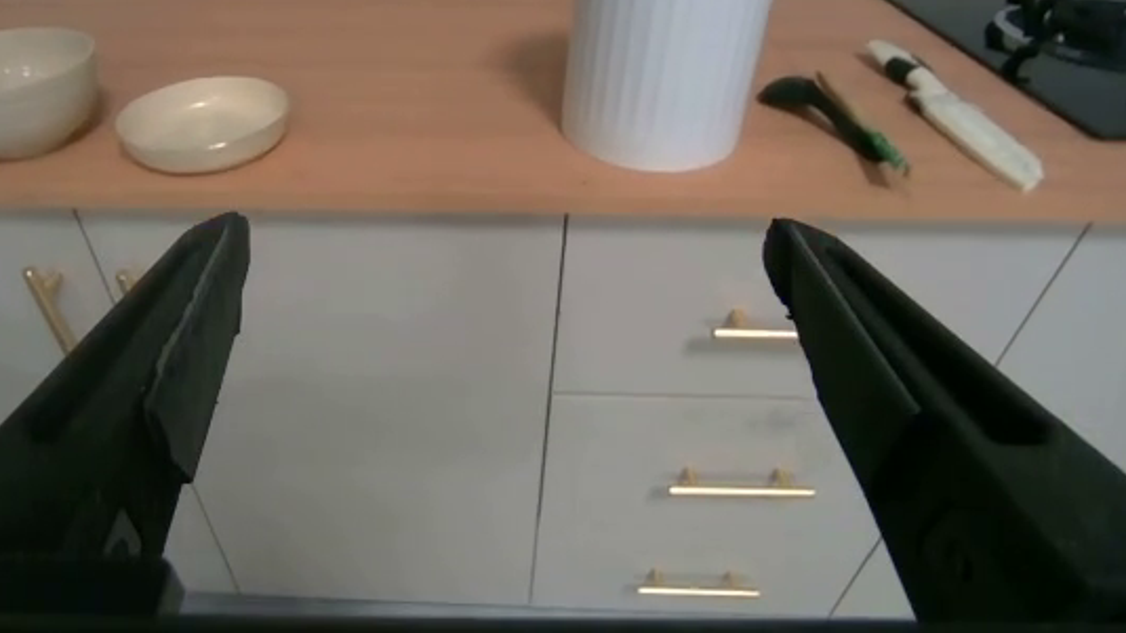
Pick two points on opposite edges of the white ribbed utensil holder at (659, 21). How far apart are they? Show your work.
Physical size ≈ 12.9 cm
Opposite edges: (574, 13), (763, 32)
Apparent size = sqrt((763 - 574)^2 + (32 - 13)^2) = 190 px
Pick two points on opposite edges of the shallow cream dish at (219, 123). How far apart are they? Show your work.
Physical size ≈ 12.9 cm
Opposite edges: (119, 136), (286, 115)
Apparent size = sqrt((286 - 119)^2 + (136 - 115)^2) = 168 px
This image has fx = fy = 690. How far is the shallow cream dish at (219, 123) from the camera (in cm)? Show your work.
Depth = focal length * physical size / apparent size = 690 * 12.9 / 168 = 53.0 cm
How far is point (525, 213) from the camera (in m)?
0.499
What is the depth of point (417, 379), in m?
0.646
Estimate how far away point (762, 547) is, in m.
0.812
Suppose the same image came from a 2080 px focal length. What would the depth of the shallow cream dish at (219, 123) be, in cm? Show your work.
Depth = focal length * physical size / apparent size = 2080 * 12.9 / 168 = 159.7 cm
